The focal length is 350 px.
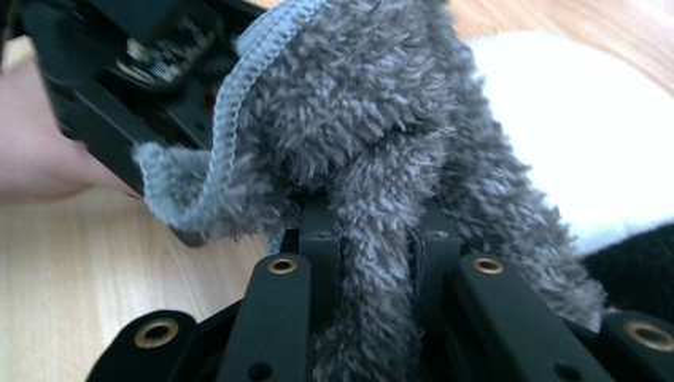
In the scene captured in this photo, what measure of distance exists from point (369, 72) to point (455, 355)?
0.065m

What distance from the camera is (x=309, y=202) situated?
0.294ft

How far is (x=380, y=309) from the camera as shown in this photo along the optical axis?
3.06 inches

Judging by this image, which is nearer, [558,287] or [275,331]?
[275,331]

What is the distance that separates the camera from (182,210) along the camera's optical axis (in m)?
0.088

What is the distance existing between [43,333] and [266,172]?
0.707ft

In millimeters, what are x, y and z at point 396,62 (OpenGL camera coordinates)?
(15, 31, -82)

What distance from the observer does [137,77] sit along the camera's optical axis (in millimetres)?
114

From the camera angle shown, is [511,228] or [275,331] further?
[511,228]

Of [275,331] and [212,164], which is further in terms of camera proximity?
[212,164]

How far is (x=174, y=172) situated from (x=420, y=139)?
68 millimetres

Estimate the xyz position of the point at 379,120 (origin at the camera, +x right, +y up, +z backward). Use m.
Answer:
(0.011, 0.017, -0.083)

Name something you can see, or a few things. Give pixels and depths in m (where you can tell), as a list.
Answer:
- cloth (374, 136): 0.084 m
- panda (573, 136)

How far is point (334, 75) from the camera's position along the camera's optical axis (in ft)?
0.266

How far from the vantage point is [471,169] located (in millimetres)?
96

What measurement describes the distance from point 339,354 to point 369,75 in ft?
0.214

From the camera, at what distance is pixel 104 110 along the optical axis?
0.102m

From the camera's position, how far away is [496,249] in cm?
9.5
